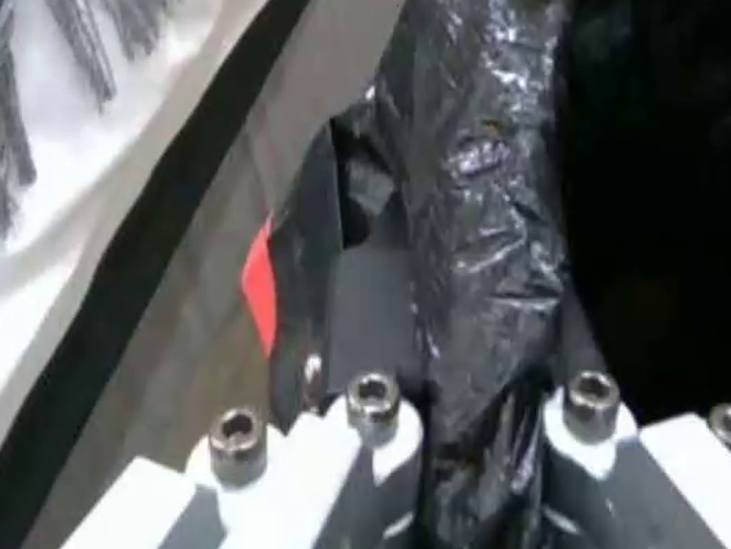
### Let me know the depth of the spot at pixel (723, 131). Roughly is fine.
0.19 m

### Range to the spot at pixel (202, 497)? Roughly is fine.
0.08 m

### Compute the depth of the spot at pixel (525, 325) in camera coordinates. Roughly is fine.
0.10 m

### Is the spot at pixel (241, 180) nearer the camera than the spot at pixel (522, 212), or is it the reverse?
the spot at pixel (522, 212)

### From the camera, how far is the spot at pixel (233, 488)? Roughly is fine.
0.09 m

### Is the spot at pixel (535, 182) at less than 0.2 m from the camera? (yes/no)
yes

